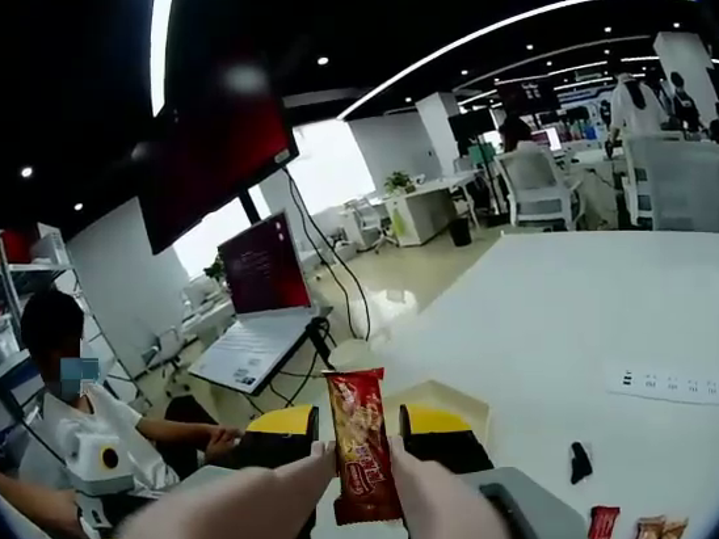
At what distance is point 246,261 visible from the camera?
702mm

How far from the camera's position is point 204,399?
2000 millimetres

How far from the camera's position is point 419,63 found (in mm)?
3181

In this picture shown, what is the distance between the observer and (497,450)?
25.9cm

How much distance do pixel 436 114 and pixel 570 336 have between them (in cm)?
623.4

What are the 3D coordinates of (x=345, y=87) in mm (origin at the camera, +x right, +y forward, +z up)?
(-223, 3776, 2952)

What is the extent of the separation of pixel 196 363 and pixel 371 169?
5399mm

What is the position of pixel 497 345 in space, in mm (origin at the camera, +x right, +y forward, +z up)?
(250, 443, -136)

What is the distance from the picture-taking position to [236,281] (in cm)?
75.0

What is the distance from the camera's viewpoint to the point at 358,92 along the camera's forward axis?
13.478ft

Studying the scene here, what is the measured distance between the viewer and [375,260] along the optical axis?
4044mm

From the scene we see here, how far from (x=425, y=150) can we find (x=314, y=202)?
3.166 meters

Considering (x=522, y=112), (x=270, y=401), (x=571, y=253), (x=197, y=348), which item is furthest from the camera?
(x=197, y=348)

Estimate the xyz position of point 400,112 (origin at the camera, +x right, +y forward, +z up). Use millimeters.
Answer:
(979, 5803, 3766)

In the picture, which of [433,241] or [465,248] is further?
[433,241]

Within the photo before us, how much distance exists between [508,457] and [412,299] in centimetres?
226.7

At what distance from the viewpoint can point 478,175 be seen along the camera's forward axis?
3.528 meters

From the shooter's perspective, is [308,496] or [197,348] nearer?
[308,496]

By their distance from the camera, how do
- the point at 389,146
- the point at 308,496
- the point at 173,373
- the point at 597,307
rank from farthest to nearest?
the point at 389,146 > the point at 173,373 > the point at 597,307 > the point at 308,496

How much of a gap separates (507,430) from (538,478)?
89 mm

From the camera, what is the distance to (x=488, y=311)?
0.549 metres

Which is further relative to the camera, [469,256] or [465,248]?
[465,248]

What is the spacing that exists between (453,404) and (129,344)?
4455 millimetres
